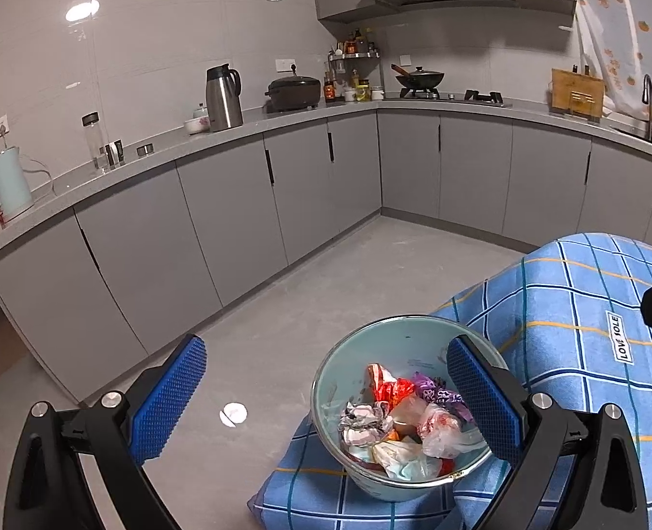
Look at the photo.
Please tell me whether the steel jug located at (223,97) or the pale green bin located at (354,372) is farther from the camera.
the steel jug

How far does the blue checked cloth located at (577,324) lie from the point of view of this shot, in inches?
10.9in

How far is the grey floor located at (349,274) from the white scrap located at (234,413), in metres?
0.873m

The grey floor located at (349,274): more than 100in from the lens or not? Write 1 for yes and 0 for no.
0

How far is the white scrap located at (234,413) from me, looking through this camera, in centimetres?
89.7cm

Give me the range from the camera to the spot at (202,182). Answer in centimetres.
99.4cm

